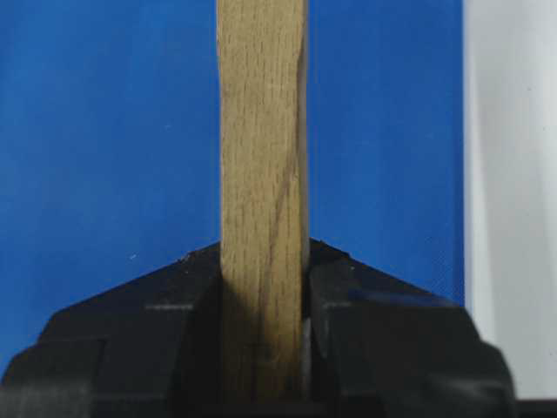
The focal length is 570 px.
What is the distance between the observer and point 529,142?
26.6 centimetres

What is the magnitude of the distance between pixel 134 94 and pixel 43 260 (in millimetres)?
103

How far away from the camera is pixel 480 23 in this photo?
0.295 m

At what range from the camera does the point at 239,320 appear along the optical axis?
0.113 metres

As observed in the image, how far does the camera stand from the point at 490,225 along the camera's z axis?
0.841ft

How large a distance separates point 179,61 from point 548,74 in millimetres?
193

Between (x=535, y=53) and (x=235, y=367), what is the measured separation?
246mm

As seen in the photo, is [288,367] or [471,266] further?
[471,266]

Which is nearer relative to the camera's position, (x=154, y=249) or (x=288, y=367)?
(x=288, y=367)

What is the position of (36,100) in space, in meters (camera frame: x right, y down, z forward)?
(-0.139, -0.068, 0.328)

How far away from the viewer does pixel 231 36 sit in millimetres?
111

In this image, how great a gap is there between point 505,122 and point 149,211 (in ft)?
0.596

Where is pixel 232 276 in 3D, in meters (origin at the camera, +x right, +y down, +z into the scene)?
(-0.008, 0.012, 0.113)

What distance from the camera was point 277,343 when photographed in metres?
0.112

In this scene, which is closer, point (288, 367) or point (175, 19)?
point (288, 367)

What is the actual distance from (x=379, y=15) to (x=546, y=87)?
9.3 cm

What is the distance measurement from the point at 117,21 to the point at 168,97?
6.4 cm

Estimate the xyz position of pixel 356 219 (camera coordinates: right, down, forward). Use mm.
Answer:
(38, 1, 266)

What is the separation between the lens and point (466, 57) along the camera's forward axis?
0.945ft

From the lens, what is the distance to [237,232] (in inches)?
4.42

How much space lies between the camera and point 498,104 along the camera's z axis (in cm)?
27.6
